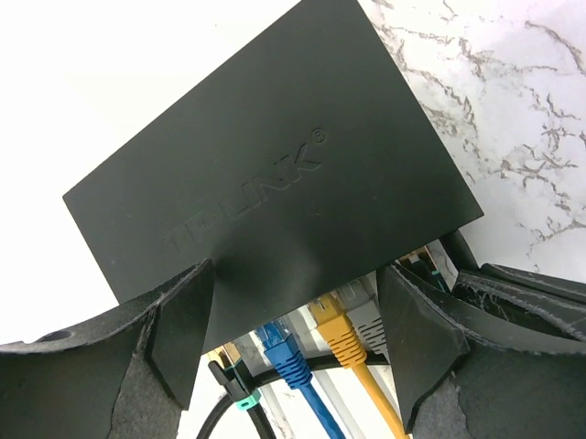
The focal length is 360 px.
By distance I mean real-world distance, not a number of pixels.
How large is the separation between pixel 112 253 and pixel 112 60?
0.331 feet

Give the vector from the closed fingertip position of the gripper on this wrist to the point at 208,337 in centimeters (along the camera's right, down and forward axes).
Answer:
(-3.8, 3.3, 0.7)

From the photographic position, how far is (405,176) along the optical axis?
12.6cm

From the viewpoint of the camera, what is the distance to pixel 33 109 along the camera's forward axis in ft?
0.67

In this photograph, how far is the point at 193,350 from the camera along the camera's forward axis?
0.12m

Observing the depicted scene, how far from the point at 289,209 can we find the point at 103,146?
121mm

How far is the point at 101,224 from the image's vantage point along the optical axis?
0.550 ft

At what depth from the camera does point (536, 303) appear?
101mm

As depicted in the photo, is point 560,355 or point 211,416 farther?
point 211,416

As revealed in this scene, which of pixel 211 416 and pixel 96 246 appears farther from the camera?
pixel 211 416

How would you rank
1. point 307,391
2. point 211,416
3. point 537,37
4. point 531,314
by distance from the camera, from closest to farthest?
point 531,314, point 537,37, point 307,391, point 211,416

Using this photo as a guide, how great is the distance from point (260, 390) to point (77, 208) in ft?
0.42

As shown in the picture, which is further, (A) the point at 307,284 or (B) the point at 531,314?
(A) the point at 307,284

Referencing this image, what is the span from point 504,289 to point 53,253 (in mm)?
235

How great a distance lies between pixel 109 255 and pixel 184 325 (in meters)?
0.08

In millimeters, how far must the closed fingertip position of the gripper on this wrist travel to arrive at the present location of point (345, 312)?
29

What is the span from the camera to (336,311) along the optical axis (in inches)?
5.85

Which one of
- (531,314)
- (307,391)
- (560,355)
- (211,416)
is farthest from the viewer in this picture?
(211,416)

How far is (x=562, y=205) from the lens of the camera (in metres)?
0.14

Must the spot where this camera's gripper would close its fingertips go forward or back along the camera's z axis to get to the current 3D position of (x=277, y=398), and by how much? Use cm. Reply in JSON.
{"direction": "forward", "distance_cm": 3.2}

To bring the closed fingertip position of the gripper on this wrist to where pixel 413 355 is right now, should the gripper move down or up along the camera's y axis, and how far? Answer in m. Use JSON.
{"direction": "down", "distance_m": 0.020}

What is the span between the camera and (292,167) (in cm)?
13.7

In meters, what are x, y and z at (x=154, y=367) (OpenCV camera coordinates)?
(-0.035, 0.036, 0.087)

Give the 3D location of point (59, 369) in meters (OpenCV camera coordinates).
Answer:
(-0.035, 0.022, 0.053)

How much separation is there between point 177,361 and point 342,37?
0.12 metres

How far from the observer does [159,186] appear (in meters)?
0.15

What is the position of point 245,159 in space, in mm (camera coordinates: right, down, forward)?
(-21, -24, 142)
